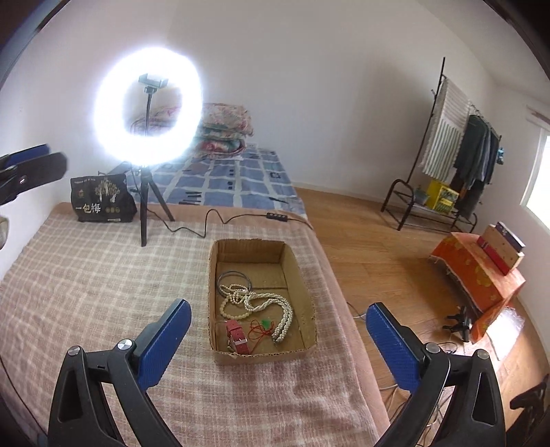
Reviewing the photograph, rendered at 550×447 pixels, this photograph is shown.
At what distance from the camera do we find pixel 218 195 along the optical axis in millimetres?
791

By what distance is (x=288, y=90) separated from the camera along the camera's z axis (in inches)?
52.79

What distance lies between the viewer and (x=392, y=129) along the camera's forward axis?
5.184 feet

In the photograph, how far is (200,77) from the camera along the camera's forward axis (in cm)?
116.8

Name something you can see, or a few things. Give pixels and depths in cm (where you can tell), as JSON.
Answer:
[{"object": "red watch", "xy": [235, 335], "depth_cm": 28.6}, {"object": "checked pink cloth", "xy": [103, 285], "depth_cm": 34.1}, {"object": "shallow cardboard box", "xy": [262, 354]}, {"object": "orange-covered low table", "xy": [477, 275]}, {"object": "grey bangle", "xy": [233, 280]}, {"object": "green pendant", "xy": [264, 324], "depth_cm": 36.5}]

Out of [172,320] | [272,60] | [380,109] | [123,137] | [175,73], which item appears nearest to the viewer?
[172,320]

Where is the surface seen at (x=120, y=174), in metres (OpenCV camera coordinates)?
(-0.439, -0.180, 0.457)

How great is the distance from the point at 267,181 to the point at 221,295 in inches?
28.74

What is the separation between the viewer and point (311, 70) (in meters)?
1.24

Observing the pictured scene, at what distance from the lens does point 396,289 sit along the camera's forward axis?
1018 mm

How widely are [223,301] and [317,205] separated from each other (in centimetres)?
140.3

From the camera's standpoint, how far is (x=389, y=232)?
1553mm

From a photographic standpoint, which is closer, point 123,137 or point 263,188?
point 123,137

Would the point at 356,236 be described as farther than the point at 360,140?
No

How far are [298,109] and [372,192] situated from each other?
3.659 feet

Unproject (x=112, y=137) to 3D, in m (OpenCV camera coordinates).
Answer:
(-0.386, -0.239, 0.341)

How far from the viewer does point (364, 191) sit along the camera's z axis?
1975 mm

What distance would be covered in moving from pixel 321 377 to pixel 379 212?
1.87 meters
